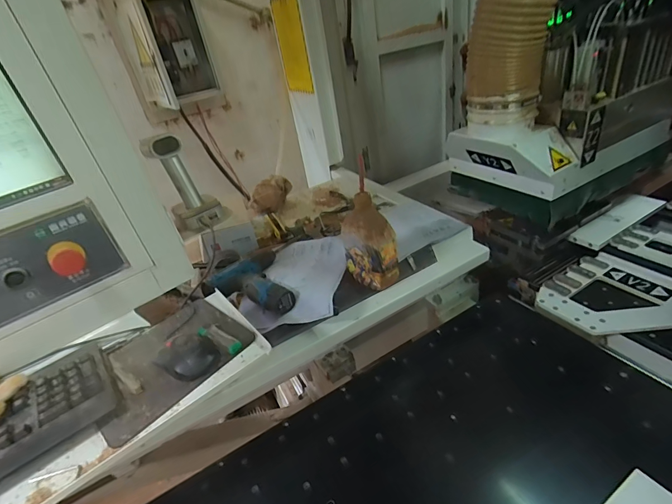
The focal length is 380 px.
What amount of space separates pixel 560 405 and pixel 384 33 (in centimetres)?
148.1

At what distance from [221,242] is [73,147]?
0.416m

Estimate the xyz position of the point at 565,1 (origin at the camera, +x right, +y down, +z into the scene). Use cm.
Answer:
(56.5, -61.5, 92.7)

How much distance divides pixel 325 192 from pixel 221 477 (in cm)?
82.2

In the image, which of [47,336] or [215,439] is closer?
[47,336]

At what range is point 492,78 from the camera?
0.856m

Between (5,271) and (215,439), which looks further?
(215,439)

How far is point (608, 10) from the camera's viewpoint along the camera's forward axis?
849mm

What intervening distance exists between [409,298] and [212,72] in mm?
2035

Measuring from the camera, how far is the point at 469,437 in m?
0.616

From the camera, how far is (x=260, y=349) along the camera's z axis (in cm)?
54.6

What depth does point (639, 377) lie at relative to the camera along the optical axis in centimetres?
65.1

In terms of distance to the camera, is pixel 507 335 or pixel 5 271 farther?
pixel 507 335

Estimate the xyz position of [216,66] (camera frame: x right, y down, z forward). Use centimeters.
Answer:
(-68.6, -106.7, 220.8)

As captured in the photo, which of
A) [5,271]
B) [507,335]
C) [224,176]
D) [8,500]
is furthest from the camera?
[224,176]

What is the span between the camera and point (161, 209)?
0.624 meters

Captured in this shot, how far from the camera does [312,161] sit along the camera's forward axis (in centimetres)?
152.6

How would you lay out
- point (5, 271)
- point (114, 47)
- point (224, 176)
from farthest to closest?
point (224, 176) → point (114, 47) → point (5, 271)

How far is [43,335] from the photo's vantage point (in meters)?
0.638

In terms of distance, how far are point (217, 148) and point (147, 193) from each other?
6.355 feet

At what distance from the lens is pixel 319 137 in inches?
54.21

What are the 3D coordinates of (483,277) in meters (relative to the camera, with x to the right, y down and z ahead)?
(0.475, 0.082, 1.206)

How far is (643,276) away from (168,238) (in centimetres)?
98.4
